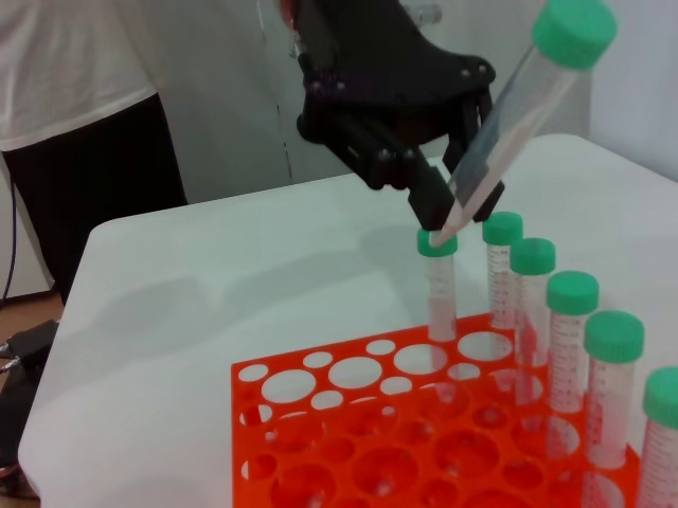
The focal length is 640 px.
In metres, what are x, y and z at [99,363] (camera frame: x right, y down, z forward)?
(-0.190, 0.083, 0.498)

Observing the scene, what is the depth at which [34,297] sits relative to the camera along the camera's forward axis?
2754 millimetres

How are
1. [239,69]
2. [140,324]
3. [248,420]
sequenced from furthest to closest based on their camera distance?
[239,69], [140,324], [248,420]

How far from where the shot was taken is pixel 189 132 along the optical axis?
219.6cm

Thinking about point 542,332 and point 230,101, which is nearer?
point 542,332

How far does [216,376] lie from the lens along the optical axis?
0.468 m

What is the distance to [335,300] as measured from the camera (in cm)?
54.5

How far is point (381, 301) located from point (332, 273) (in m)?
0.070

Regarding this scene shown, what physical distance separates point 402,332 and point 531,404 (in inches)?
3.62

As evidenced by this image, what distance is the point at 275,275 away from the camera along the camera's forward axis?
594 mm

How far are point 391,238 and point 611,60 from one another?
37.2 cm

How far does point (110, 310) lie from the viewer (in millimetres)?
568

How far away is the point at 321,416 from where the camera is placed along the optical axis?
0.348 metres

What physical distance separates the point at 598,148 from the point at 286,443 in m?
0.617

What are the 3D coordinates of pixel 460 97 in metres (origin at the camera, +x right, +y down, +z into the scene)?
(0.055, -0.076, 0.311)

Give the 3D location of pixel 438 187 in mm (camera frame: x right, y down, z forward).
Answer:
(42, -31, 293)

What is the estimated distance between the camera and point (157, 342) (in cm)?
51.6

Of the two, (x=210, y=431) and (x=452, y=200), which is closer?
(x=452, y=200)

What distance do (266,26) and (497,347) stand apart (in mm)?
1980

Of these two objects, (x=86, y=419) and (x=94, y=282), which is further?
(x=94, y=282)

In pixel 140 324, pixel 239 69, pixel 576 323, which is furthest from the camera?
pixel 239 69

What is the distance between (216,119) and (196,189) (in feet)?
0.859

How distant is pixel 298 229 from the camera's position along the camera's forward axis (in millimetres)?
680
